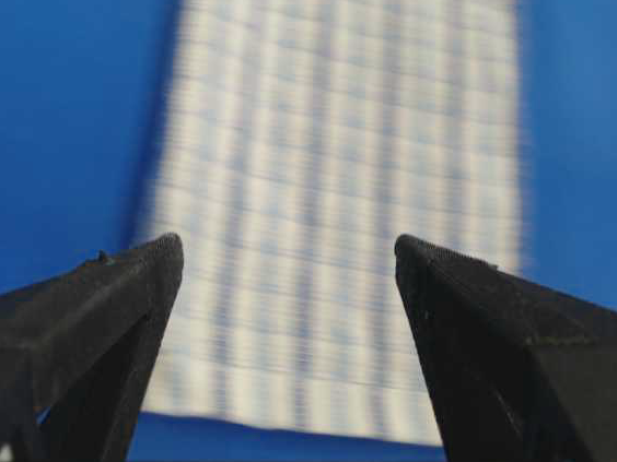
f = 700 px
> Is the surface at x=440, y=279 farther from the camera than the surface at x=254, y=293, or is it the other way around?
the surface at x=254, y=293
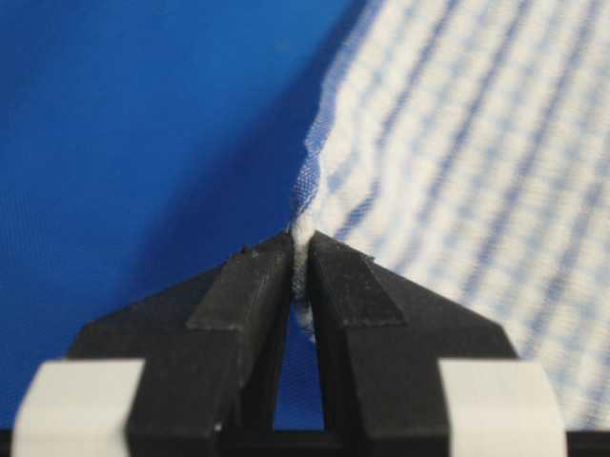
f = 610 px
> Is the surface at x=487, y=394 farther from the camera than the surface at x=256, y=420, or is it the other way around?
the surface at x=256, y=420
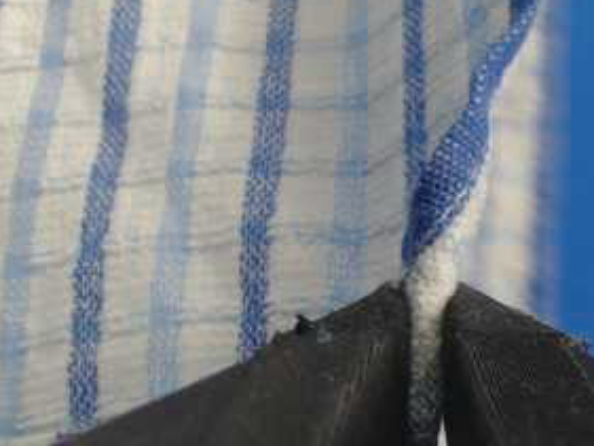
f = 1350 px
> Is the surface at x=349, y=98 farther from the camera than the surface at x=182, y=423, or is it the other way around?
the surface at x=349, y=98
